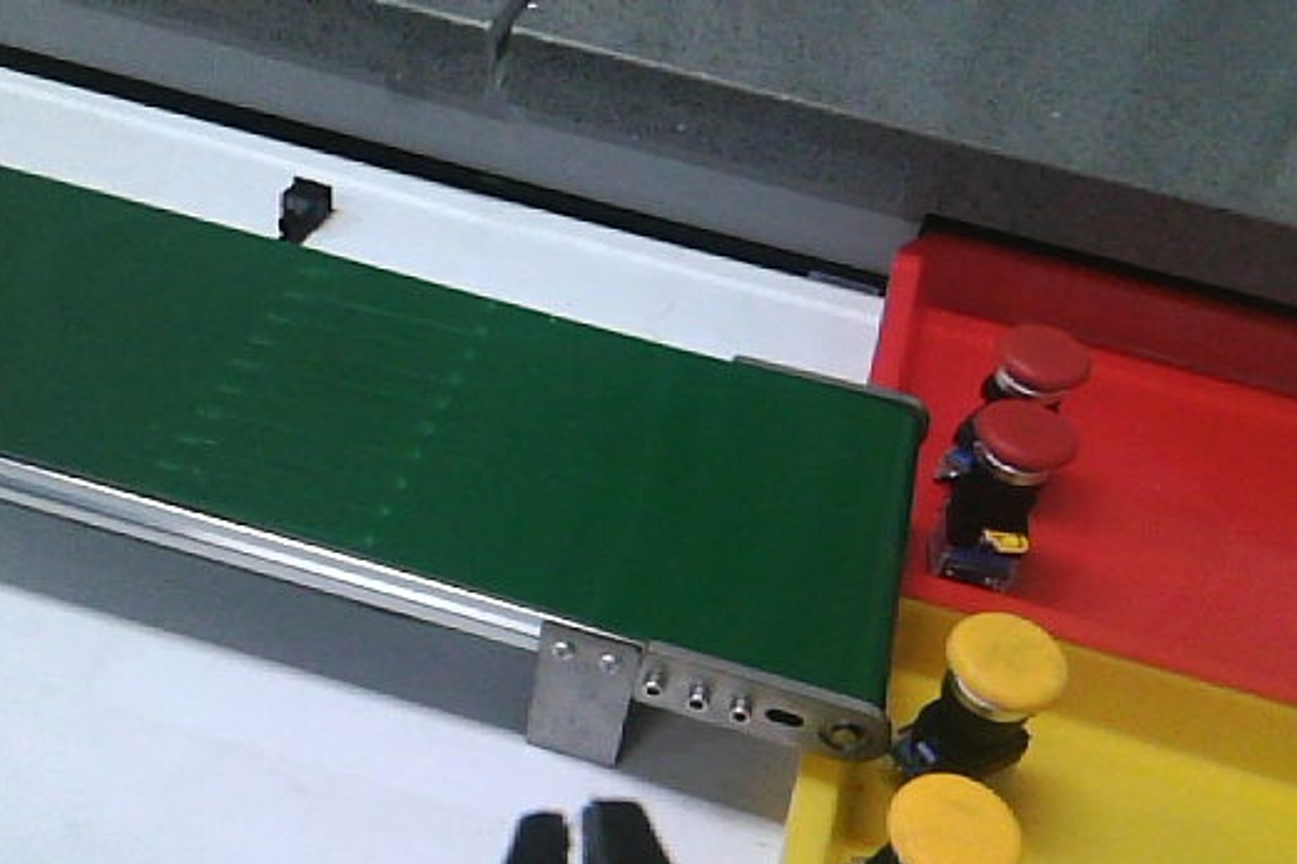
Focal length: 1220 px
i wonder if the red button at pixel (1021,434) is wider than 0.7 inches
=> Yes
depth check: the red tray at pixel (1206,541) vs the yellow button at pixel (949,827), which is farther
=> From the camera's viewpoint, the farther of the red tray at pixel (1206,541) and the yellow button at pixel (949,827) is the red tray.
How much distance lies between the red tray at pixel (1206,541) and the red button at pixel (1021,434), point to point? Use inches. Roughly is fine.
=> The distance from the red tray at pixel (1206,541) to the red button at pixel (1021,434) is 6 inches.
